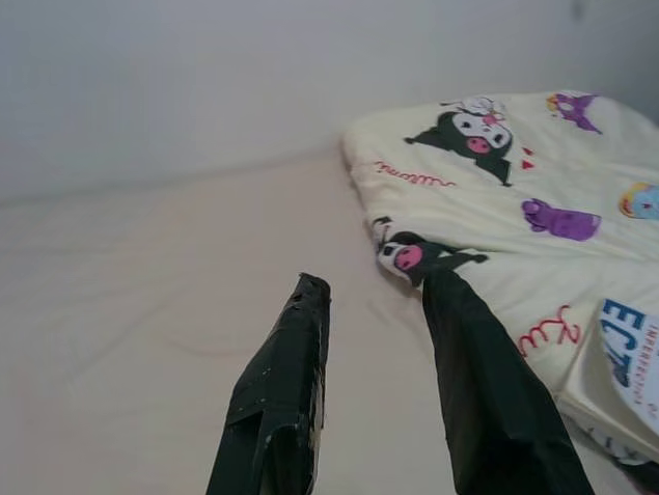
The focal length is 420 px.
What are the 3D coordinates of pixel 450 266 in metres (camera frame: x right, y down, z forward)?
(0.161, 0.025, 0.555)

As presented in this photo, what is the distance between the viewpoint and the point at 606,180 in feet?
2.489

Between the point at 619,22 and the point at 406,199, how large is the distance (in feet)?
2.363

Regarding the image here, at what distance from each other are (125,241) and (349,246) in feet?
1.426

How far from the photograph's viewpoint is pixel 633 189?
2.390 feet

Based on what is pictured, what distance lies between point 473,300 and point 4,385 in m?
0.715

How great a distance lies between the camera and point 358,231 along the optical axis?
76.9cm

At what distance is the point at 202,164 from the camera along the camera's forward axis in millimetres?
944

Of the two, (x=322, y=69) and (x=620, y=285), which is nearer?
(x=620, y=285)

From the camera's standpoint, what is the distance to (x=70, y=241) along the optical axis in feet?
2.706

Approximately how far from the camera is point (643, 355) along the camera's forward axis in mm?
437

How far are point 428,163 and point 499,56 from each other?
0.357 meters

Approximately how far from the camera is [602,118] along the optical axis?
880 millimetres

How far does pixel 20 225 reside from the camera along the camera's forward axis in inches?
33.92

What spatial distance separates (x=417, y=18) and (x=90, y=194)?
787mm

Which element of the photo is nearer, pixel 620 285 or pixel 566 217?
pixel 620 285

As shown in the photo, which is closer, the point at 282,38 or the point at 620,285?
the point at 620,285

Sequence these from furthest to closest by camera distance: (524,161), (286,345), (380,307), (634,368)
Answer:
(524,161) → (380,307) → (634,368) → (286,345)

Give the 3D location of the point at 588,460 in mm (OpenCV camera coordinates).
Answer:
(282, 231, 452)

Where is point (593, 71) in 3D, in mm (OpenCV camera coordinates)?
(640, -428, 1008)

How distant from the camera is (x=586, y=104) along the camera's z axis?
0.900m

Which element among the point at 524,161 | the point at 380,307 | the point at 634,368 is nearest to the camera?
the point at 634,368

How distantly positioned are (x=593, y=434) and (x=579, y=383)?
67 mm
